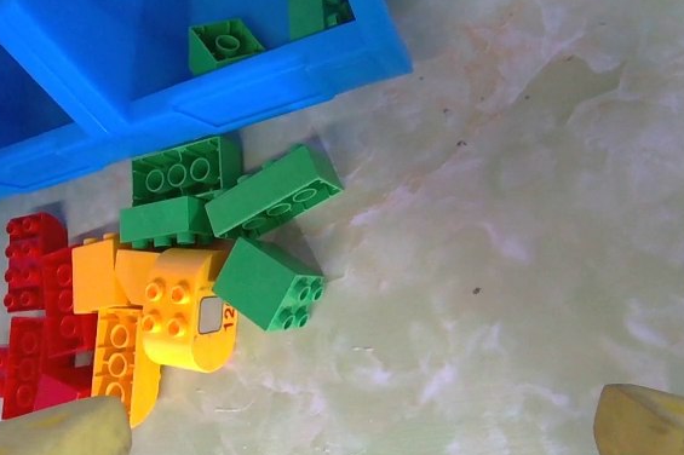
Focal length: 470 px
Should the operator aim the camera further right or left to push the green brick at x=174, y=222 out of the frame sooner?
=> right
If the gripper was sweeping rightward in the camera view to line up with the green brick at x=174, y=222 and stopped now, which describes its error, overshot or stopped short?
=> overshot
